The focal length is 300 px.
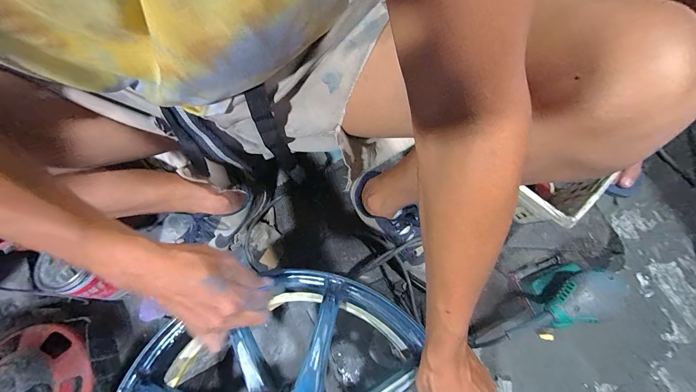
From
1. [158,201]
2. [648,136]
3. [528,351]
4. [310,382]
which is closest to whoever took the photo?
[648,136]

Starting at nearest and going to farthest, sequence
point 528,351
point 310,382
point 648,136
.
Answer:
point 648,136, point 310,382, point 528,351

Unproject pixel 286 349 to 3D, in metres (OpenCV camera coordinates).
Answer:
(-0.111, 0.278, 0.537)

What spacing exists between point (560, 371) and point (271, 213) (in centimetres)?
59.7

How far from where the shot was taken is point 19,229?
24.3 centimetres

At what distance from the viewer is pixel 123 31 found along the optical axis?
228 mm

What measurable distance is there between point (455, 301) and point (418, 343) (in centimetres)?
14.5

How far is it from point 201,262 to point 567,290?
0.50 meters

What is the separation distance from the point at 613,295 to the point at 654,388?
22.5cm

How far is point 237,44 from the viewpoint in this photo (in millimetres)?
220

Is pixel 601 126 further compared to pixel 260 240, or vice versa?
pixel 260 240

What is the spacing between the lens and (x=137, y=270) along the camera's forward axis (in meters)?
0.28

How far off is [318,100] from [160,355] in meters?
0.37

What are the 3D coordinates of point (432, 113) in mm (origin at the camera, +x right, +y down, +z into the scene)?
(52, -51, 183)

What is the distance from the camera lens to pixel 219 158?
16.95 inches

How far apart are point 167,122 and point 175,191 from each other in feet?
0.47

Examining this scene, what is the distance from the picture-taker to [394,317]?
14.39 inches

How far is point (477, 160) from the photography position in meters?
0.17

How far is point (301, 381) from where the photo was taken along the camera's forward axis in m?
0.35

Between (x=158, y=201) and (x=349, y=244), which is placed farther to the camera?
(x=349, y=244)

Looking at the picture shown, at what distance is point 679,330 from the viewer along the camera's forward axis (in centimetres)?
51.6

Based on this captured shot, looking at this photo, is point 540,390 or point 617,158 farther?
point 540,390

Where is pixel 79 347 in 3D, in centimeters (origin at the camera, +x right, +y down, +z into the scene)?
(-44.3, 25.0, 49.0)
